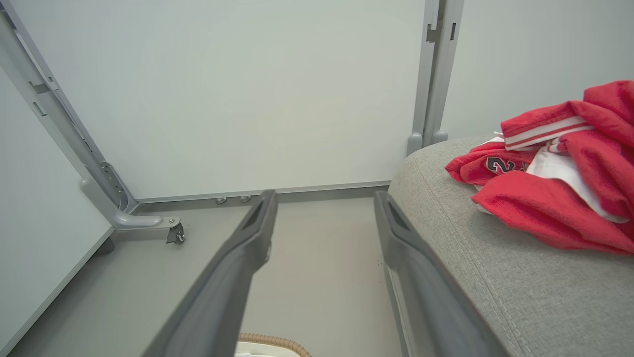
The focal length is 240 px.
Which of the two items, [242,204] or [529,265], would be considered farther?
[242,204]

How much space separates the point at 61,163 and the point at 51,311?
431 mm

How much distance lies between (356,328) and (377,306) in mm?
73

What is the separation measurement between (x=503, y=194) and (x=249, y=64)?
0.628 meters

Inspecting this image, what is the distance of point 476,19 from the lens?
21.26 inches

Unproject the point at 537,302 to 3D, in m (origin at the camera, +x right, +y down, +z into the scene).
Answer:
(0.184, 0.089, 0.195)

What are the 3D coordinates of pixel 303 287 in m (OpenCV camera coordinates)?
(-0.037, 0.239, 0.639)

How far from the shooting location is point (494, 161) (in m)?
0.275

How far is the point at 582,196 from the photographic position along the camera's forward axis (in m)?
0.194

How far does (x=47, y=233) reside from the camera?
23.49 inches

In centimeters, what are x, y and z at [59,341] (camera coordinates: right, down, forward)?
(-66.9, 37.8, 58.2)

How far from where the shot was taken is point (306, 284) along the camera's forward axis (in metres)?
0.645

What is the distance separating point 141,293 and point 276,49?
76.3 centimetres

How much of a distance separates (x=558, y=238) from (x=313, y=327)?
0.491 meters

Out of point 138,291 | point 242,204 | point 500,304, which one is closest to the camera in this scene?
point 500,304

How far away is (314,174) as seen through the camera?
32.27 inches

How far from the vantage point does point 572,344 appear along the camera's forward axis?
164 mm

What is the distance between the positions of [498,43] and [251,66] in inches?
23.97

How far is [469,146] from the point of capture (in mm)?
388

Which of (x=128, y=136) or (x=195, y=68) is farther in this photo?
(x=128, y=136)

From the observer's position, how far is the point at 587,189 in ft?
0.639

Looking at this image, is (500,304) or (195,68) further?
(195,68)

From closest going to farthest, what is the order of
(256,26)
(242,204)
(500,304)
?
(500,304)
(256,26)
(242,204)
